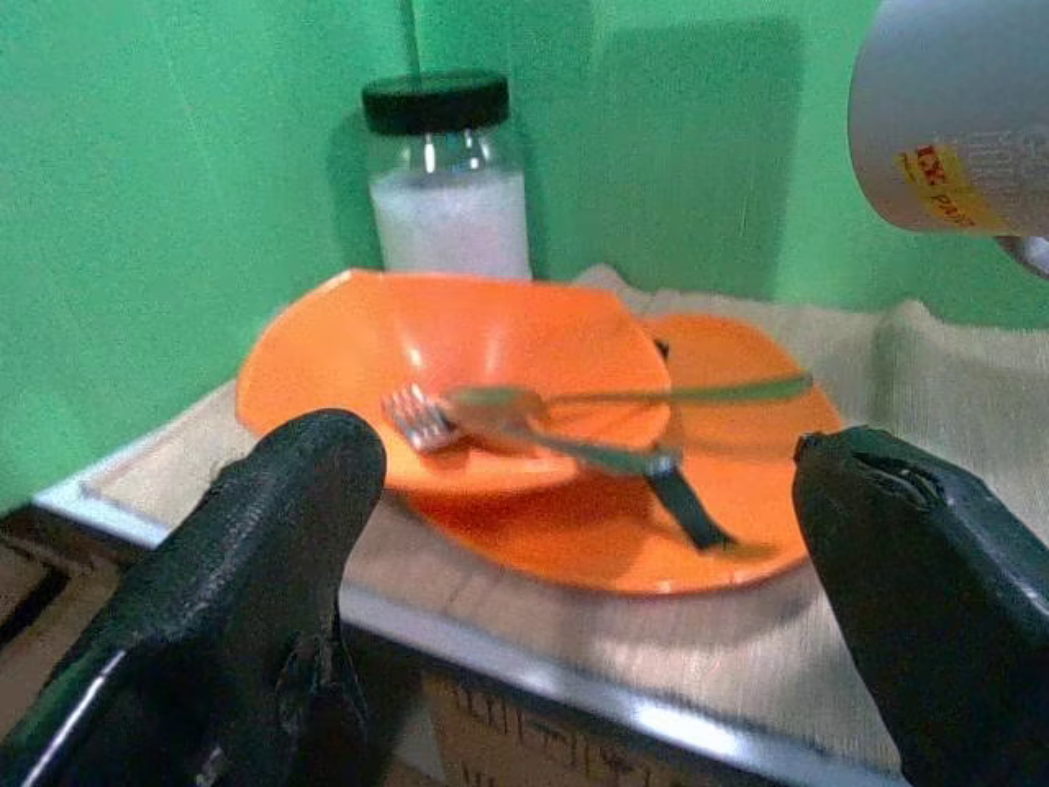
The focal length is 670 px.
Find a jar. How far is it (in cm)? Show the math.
Pixel: (446, 179)
Edges: (369, 183), (522, 172)
Size in pixels = sqrt((522 - 369)^2 + (183 - 172)^2) = 153 px
Physical size ≈ 10.2 cm
Depth = focal length * physical size / size in pixels = 670 * 10.2 / 153 = 44.7 cm
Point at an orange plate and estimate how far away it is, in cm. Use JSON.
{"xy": [599, 533], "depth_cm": 27.1}
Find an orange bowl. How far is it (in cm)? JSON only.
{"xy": [369, 335], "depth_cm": 34.1}
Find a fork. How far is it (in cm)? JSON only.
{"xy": [431, 425], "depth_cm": 32.4}
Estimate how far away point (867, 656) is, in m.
0.082
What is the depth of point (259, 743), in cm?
6.6
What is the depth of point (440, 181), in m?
0.417
